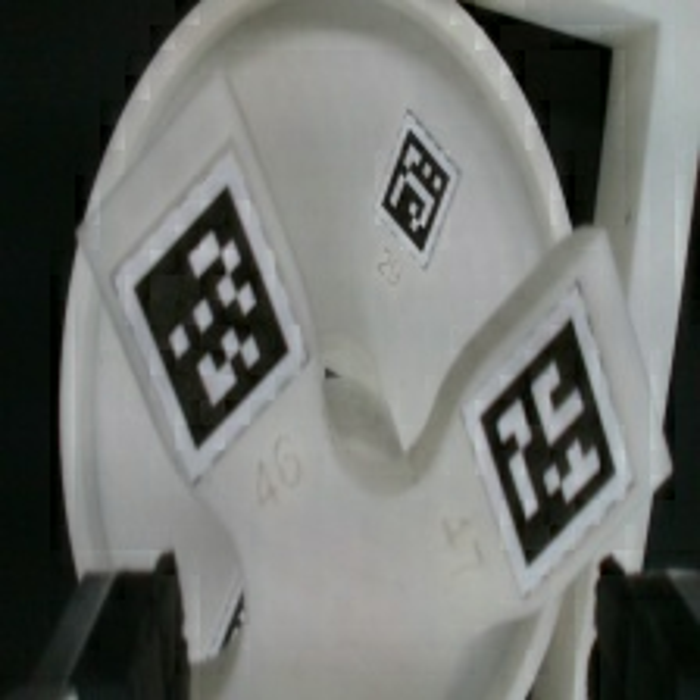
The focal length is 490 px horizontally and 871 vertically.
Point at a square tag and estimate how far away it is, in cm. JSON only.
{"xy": [545, 432], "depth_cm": 9.5}
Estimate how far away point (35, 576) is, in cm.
20.4
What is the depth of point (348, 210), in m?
0.199
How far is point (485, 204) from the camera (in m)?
0.203
